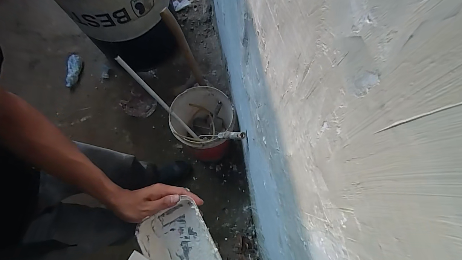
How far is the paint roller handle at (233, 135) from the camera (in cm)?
87.0
